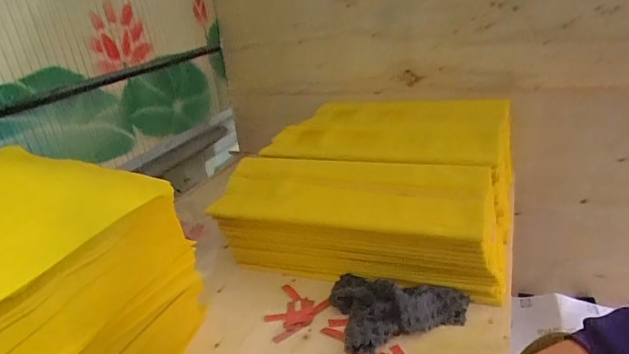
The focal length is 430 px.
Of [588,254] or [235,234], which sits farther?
[588,254]

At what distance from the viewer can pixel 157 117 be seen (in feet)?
2.89

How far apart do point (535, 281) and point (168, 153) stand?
35.18 inches

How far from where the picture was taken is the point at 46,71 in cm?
63.1

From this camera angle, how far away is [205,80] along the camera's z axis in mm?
981

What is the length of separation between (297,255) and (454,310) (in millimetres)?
212

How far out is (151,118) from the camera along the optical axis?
0.87m

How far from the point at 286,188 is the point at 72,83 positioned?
0.40 metres

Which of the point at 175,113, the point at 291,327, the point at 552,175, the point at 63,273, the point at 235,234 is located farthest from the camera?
the point at 175,113

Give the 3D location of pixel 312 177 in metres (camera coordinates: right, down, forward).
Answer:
(-0.003, 0.001, 0.606)

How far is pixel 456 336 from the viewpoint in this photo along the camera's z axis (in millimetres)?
478

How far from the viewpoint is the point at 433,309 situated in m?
0.49

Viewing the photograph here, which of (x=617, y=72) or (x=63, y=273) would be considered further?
(x=617, y=72)

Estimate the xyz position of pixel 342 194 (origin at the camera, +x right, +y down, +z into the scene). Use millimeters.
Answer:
(38, 24, 575)

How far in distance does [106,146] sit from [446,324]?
613 mm

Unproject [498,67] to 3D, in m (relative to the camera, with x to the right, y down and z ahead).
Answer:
(0.362, -0.216, 0.839)

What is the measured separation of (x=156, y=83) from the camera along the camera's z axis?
2.764ft

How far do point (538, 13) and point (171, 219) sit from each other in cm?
72.6

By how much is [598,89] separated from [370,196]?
520 mm

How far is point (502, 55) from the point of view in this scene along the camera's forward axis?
0.83 metres

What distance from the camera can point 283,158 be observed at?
0.67m

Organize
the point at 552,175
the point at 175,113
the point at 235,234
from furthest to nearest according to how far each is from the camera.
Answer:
the point at 175,113 > the point at 552,175 > the point at 235,234

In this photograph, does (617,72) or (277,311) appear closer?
(277,311)
